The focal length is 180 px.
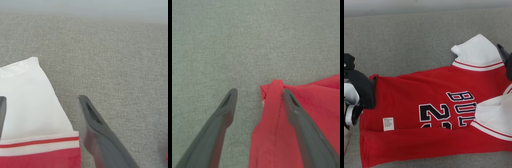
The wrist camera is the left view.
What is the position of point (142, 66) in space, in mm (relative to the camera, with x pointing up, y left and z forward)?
(24, -80, 272)

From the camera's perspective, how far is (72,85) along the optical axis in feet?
0.751

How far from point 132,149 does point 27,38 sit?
0.206 m

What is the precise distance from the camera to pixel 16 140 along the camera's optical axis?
168mm

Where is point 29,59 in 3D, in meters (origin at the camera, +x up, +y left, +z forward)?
(0.033, 0.072, 0.225)

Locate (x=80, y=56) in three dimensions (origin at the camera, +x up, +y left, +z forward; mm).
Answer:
(39, 5, 259)

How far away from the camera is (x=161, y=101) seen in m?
0.245

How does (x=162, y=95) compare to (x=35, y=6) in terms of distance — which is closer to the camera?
(x=162, y=95)

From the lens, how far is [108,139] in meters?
0.080

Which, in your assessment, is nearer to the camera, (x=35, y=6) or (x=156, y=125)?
(x=156, y=125)

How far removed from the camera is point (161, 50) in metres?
0.302

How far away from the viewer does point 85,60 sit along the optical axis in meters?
0.258

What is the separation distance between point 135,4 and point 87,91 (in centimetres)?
32.3

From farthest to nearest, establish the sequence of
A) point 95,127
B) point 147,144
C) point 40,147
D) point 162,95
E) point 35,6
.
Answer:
point 35,6
point 162,95
point 147,144
point 40,147
point 95,127

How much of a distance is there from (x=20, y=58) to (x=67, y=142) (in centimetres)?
13.4

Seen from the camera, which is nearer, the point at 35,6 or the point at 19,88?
the point at 19,88

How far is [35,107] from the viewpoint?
0.625 feet

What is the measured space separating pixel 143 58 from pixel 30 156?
0.210 m

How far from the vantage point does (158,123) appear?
0.227 metres

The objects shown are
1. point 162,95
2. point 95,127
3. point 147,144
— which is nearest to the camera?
point 95,127

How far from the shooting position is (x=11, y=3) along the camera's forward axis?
16.83 inches

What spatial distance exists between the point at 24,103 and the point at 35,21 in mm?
159
